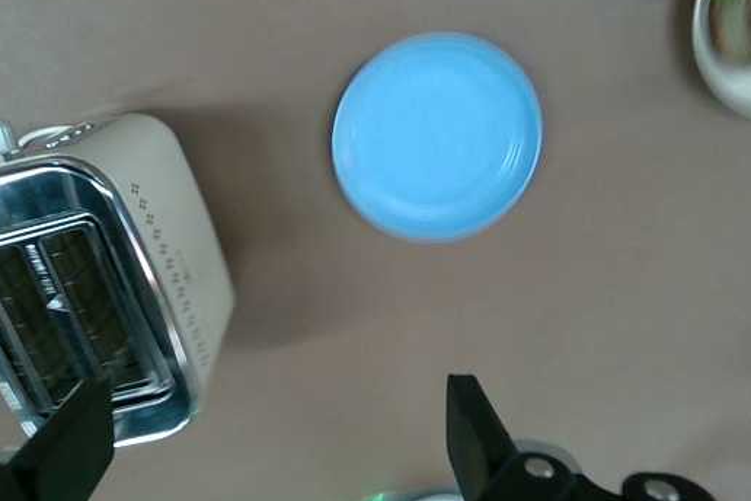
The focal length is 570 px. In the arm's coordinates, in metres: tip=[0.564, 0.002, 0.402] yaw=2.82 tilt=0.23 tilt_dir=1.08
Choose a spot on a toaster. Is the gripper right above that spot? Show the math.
Toaster: at (79, 254)
Spot straight below the gripper: (324, 108)
Error right in the image ≈ -0.184 m
Error up in the image ≈ -0.077 m
Image right, in the arm's axes = (cos(yaw), sin(yaw)) = (cos(2.82), sin(2.82)) = (-0.949, 0.316)
Image up, in the arm's axes = (-sin(yaw), cos(yaw)) = (-0.316, -0.949)
Move = error right * image right + error up * image up = -0.184 * (-0.949, 0.316) + (-0.077) * (-0.316, -0.949) = (0.199, 0.015) m
New position = tip + move = (0.564, 0.002) + (0.199, 0.015) = (0.763, 0.017) m
Distance to move = sqrt(0.199^2 + 0.015^2) = 0.200 m
Lined up (within 0.02 m)? 0.200 >= 0.02, so no
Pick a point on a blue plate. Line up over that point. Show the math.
Blue plate: at (438, 117)
Spot straight below the gripper: (324, 108)
Error right in the image ≈ 0.112 m
Error up in the image ≈ -0.008 m
Image right, in the arm's axes = (cos(yaw), sin(yaw)) = (cos(2.82), sin(2.82)) = (-0.949, 0.316)
Image up, in the arm's axes = (-sin(yaw), cos(yaw)) = (-0.316, -0.949)
Move = error right * image right + error up * image up = 0.112 * (-0.949, 0.316) + (-0.008) * (-0.316, -0.949) = (-0.104, 0.043) m
New position = tip + move = (0.564, 0.002) + (-0.104, 0.043) = (0.460, 0.045) m
Distance to move = sqrt((-0.104)^2 + 0.043^2) = 0.113 m
Already lined up (within 0.02 m)? 0.113 >= 0.02, so no
